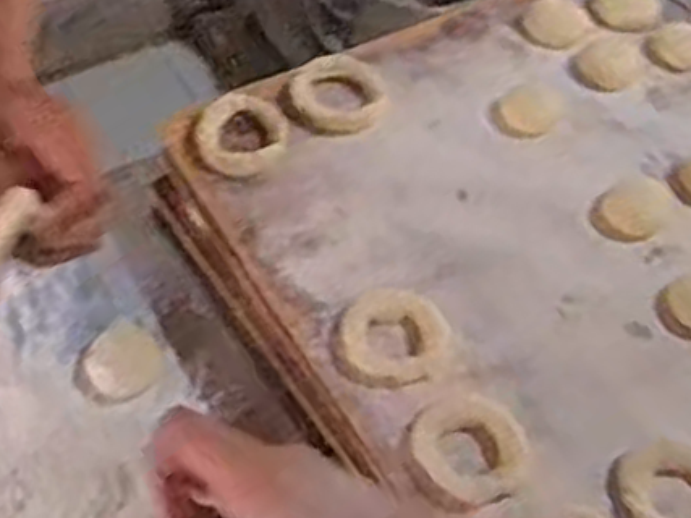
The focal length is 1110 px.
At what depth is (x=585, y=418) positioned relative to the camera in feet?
2.190

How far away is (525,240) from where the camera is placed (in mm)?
744

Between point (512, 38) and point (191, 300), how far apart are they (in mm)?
330

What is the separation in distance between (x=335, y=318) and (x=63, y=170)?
20.3 centimetres

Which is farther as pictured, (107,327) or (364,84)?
(364,84)

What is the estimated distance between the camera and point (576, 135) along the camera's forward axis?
810 mm

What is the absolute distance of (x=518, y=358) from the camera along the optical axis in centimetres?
68.9

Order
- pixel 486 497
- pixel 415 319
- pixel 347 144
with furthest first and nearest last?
pixel 347 144
pixel 415 319
pixel 486 497

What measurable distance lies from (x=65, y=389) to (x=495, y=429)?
0.866 feet

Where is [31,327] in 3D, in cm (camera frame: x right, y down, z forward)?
(-20.6, 4.5, 71.8)

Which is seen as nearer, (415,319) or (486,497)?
(486,497)

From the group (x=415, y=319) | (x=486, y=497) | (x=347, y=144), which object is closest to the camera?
(x=486, y=497)

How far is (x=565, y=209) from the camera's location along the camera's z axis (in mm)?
770

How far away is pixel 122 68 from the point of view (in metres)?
2.246

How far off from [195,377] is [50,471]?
0.115 m

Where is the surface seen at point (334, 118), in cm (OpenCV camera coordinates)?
(-0.9, -10.0, 78.7)

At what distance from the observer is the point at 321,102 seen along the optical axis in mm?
793

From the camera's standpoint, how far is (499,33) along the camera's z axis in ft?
2.868

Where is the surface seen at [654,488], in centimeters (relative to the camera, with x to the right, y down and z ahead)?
(17.0, 12.7, 64.9)

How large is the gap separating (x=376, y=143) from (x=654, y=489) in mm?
290

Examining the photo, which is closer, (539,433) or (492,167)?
(539,433)

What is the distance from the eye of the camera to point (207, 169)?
0.743 meters

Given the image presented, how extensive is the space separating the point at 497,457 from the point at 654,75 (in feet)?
1.192
